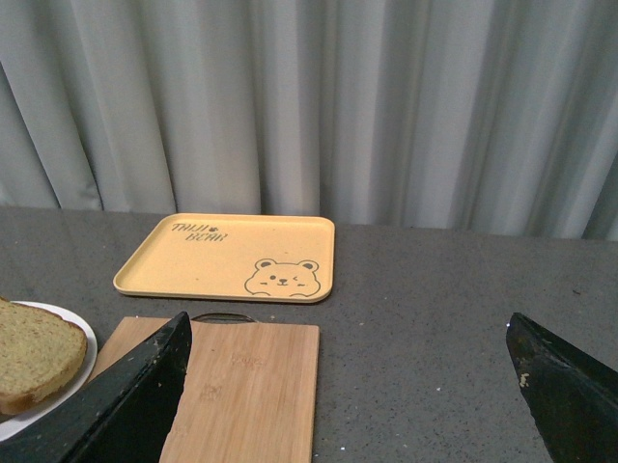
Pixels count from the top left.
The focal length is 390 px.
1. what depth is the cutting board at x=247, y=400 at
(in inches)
14.3 in
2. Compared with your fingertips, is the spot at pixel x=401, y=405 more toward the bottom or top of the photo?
bottom
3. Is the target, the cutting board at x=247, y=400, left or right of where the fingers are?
left
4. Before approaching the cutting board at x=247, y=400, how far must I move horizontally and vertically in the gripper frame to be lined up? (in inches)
left by 2.6 in, down by 9.8 in
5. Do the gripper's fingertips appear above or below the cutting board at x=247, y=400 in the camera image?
above
